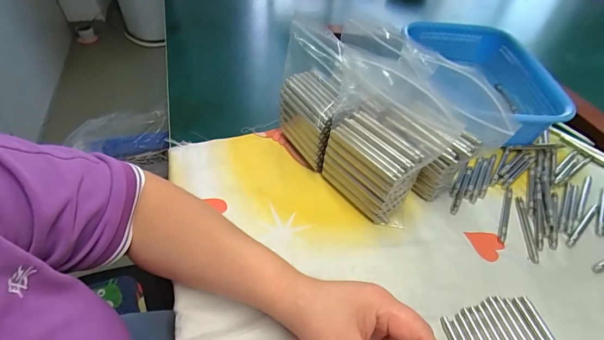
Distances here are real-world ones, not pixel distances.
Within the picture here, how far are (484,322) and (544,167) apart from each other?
0.27 metres

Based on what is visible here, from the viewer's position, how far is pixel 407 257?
35.2 centimetres

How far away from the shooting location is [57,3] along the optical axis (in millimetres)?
2033

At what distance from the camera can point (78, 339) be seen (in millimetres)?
229

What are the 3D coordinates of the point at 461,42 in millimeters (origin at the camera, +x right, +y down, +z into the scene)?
(312, -250, 637)

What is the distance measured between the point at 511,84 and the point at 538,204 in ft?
1.15

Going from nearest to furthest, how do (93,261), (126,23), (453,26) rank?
(93,261)
(453,26)
(126,23)

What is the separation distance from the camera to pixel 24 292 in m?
0.21

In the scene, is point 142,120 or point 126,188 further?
point 142,120

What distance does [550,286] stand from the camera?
13.52 inches

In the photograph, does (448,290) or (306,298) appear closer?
(306,298)

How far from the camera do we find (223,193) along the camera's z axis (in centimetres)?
39.9

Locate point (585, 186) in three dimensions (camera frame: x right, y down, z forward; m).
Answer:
(0.388, 0.022, 0.445)

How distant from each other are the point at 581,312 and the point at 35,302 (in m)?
0.47

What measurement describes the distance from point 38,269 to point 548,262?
1.561ft

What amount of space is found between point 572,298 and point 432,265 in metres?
0.14

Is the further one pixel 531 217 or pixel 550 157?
pixel 550 157

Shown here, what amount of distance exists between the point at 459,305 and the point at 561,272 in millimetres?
134

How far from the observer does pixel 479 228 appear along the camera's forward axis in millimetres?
391

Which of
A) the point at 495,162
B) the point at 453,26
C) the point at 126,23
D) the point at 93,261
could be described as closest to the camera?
the point at 93,261

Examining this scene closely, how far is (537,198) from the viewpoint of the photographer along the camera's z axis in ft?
1.37

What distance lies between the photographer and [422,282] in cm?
33.6

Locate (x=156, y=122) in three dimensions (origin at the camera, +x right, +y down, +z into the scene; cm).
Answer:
(-56.6, -18.5, 126.5)
